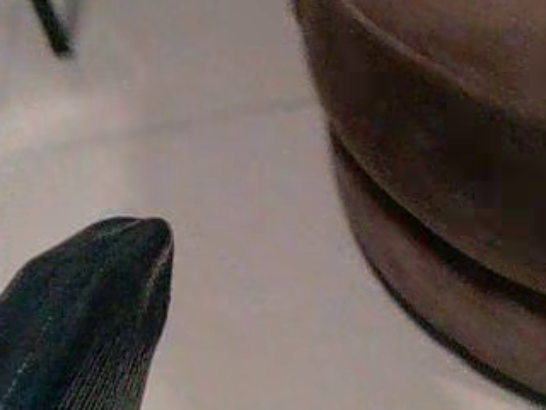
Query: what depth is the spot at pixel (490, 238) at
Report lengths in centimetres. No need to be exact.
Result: Approximately 42 cm
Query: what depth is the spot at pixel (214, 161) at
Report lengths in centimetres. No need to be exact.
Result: Approximately 83 cm
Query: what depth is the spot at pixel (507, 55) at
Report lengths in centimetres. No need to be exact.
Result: Approximately 34 cm
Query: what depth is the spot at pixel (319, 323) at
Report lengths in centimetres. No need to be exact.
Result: Approximately 67 cm
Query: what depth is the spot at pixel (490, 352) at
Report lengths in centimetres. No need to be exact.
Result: Approximately 54 cm
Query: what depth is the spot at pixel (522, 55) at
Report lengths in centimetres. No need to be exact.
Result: Approximately 34 cm
